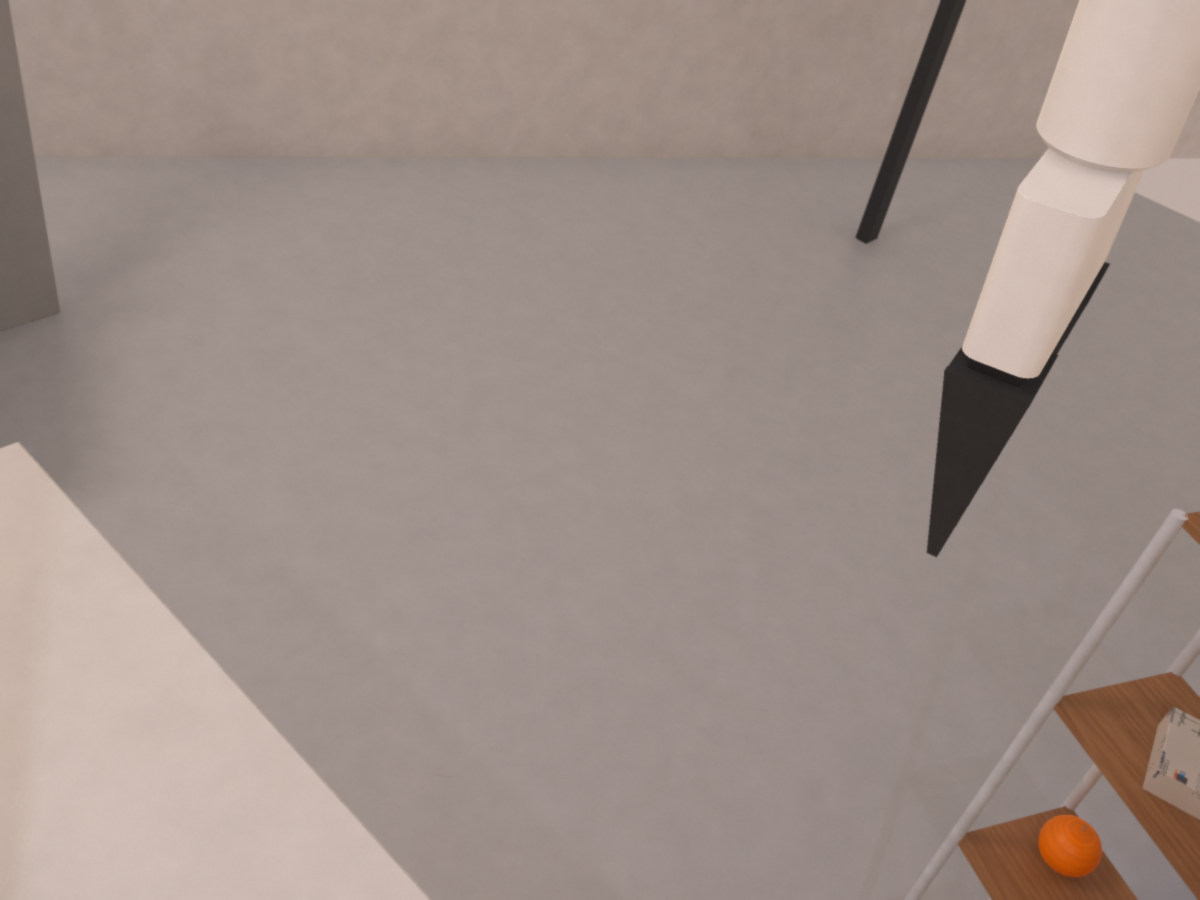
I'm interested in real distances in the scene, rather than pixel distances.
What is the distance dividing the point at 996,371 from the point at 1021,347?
0.01m

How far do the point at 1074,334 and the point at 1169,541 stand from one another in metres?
2.36

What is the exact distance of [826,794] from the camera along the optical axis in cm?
176.1

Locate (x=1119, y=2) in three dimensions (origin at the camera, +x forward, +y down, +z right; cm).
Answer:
(31.7, -12.8, 14.9)

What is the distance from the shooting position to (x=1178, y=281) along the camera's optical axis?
11.212ft

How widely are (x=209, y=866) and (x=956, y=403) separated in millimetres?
473

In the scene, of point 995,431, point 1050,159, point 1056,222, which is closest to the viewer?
point 1056,222

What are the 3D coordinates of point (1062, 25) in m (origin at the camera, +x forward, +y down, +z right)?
(3.646, -1.397, 1.522)

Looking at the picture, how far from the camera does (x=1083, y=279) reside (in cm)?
35.7

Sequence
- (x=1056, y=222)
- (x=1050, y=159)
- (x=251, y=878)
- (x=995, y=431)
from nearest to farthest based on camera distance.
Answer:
(x=1056, y=222) < (x=1050, y=159) < (x=995, y=431) < (x=251, y=878)

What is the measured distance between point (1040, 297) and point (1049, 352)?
0.03 meters

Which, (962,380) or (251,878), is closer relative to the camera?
(962,380)

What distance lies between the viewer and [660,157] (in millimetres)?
3460

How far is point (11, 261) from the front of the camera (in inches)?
87.01

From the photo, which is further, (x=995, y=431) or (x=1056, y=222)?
(x=995, y=431)

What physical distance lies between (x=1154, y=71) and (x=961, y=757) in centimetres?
172.4

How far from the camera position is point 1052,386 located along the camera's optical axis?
9.253ft

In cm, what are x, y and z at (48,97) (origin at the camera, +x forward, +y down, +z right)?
(274.6, -87.4, -136.7)

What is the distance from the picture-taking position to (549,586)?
200.0cm

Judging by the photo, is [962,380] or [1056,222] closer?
[1056,222]

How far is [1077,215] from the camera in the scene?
323 mm

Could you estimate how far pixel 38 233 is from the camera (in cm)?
221.9
